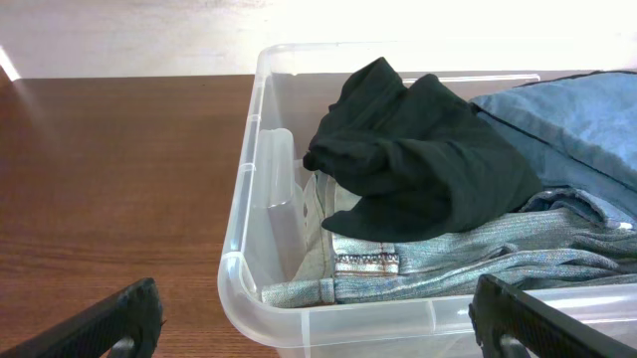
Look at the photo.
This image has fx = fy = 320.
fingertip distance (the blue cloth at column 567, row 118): 21 centimetres
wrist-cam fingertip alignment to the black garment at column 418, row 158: 5 centimetres to the right, then 1 centimetre up
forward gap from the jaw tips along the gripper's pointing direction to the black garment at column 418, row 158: 9 centimetres
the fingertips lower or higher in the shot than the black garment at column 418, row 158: lower
